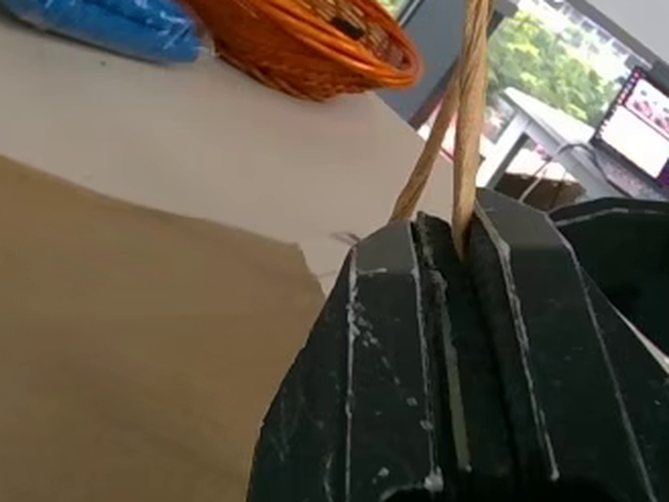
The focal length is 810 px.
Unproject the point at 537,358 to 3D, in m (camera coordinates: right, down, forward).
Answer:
(0.016, 0.008, 0.063)

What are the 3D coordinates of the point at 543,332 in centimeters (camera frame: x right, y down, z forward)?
(1.7, 0.7, 6.5)

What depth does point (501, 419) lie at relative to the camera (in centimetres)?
6.3

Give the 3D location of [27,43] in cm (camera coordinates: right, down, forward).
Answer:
(-16.7, -11.3, 43.5)

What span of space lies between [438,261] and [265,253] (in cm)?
33.0

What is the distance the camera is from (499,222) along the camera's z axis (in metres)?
0.079

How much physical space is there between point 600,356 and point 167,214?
0.328 m

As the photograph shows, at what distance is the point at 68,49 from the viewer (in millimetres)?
459

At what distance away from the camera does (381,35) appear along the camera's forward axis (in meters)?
0.736

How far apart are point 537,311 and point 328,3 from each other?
70.9 centimetres

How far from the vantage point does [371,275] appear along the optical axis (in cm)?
7.3

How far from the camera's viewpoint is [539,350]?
0.064 meters

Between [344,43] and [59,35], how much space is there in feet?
0.611

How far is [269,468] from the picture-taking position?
0.062 meters

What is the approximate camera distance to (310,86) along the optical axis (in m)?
0.595

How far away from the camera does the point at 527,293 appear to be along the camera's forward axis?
69 millimetres
